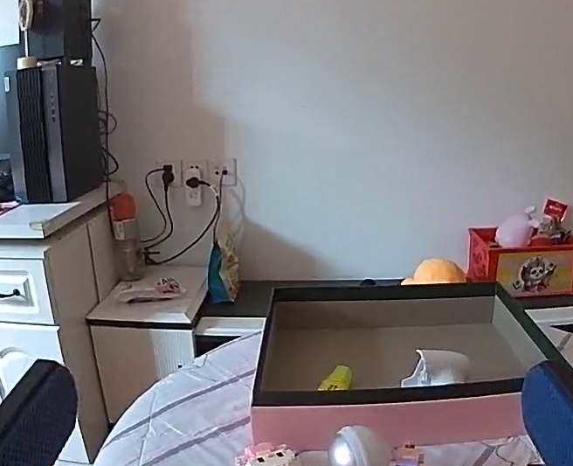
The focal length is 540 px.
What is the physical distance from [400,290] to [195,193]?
1095 millimetres

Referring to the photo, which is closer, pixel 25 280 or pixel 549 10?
pixel 25 280

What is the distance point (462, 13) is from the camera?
1486 mm

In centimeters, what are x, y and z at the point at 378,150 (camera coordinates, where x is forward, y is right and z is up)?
(159.5, 27.7, 24.6)

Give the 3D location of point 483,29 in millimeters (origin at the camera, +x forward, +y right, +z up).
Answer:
(1493, 605, 621)

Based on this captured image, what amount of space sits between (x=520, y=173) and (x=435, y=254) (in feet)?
1.24

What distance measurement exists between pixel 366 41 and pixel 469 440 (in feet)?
4.38

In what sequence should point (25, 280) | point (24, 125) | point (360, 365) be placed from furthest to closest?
point (24, 125) → point (25, 280) → point (360, 365)

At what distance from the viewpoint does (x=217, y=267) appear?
1502 millimetres

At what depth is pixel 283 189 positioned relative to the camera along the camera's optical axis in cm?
163.6

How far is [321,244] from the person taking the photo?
166.9 cm

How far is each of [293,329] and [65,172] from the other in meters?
0.95

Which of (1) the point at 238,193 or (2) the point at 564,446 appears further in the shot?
(1) the point at 238,193

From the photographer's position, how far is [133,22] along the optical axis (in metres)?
1.54

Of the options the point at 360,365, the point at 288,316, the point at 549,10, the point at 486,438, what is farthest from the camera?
the point at 549,10

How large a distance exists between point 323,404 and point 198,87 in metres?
1.33

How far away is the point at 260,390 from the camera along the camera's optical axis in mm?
430

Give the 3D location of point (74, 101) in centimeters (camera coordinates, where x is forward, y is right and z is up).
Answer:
(135.7, -57.8, 35.1)

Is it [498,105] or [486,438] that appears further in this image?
[498,105]

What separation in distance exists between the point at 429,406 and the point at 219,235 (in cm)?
115.7

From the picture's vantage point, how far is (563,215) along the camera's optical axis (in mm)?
1564

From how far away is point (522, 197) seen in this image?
1604 mm

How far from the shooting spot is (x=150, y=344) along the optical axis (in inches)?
53.49
